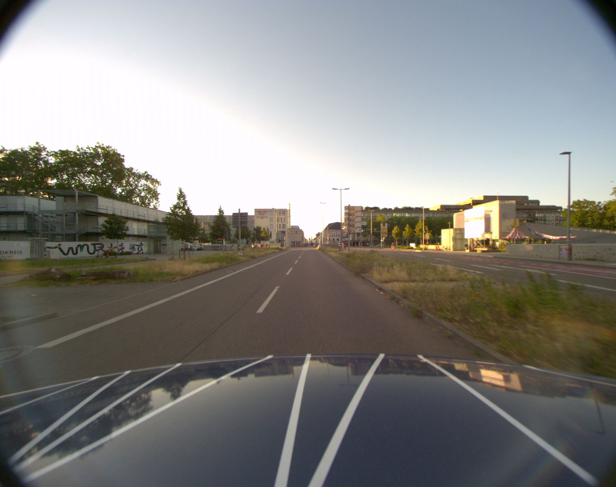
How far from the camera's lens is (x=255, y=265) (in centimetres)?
1706

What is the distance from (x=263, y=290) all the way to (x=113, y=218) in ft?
114

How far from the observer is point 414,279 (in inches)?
323

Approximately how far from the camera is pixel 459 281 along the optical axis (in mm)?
7685

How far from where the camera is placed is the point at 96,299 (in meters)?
7.24

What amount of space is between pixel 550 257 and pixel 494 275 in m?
18.9

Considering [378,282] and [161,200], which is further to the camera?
[161,200]

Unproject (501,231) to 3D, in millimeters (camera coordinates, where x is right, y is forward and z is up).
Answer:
(53898, 60677, 3941)

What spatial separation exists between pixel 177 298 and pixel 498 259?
26601mm

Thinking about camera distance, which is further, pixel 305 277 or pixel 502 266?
pixel 502 266

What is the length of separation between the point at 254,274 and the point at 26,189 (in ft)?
203

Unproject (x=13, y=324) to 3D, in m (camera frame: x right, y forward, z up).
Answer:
(-6.98, 5.11, -1.85)

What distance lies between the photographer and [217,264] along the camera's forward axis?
1531cm

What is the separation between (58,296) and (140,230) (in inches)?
1524

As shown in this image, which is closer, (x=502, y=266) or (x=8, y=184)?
(x=502, y=266)

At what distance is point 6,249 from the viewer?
21712 mm

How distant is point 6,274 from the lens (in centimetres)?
1125

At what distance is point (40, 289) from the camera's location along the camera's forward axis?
862 cm

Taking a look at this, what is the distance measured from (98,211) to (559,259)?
53.4 metres

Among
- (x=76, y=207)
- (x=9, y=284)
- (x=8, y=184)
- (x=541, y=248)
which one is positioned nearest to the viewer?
(x=9, y=284)

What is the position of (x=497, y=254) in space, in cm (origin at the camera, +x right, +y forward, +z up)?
(2448, 2809, -109)

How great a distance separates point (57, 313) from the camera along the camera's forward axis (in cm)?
587

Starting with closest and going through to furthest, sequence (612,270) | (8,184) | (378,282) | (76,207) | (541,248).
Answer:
(378,282) < (612,270) < (541,248) < (76,207) < (8,184)
